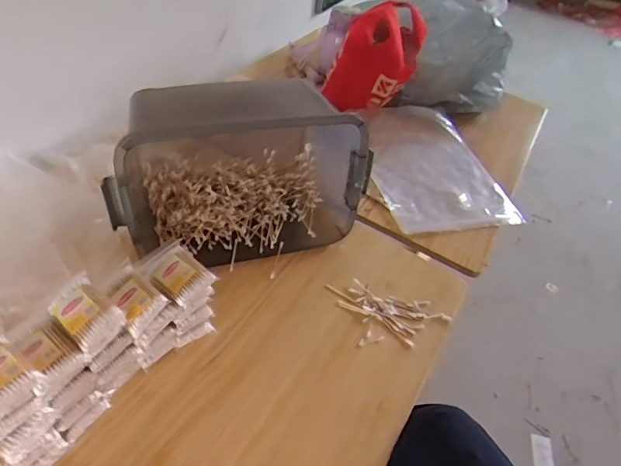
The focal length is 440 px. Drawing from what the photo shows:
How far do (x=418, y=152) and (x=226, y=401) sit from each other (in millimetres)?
753

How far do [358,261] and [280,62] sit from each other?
886 millimetres

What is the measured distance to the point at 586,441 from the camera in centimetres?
135.8

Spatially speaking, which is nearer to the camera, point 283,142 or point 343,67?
point 283,142

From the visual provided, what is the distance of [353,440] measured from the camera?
1.899 ft

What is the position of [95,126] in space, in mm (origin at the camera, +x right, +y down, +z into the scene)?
(-465, -230, 958)

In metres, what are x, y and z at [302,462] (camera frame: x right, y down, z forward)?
(-0.010, 0.290, 0.558)

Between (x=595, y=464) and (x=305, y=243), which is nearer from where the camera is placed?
(x=305, y=243)

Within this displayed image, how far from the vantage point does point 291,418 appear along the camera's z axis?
60.2 centimetres

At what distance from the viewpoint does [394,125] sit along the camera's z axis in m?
1.096

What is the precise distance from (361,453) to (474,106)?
3.368 ft

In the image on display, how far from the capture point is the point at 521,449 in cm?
125.4

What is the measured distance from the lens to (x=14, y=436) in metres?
0.466

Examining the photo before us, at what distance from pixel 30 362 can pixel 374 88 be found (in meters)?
0.919

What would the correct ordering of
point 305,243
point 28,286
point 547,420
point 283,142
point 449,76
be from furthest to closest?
point 547,420
point 449,76
point 283,142
point 305,243
point 28,286

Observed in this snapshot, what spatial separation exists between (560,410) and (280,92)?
123.6 centimetres

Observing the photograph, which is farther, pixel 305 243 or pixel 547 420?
pixel 547 420

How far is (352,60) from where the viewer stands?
3.543 ft

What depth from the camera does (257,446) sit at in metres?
0.567

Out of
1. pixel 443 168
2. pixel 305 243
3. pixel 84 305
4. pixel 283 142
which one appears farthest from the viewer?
pixel 443 168

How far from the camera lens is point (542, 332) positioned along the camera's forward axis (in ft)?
5.517

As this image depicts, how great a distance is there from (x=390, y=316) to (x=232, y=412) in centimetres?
29.0

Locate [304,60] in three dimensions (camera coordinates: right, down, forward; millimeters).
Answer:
(-17, -499, 1276)
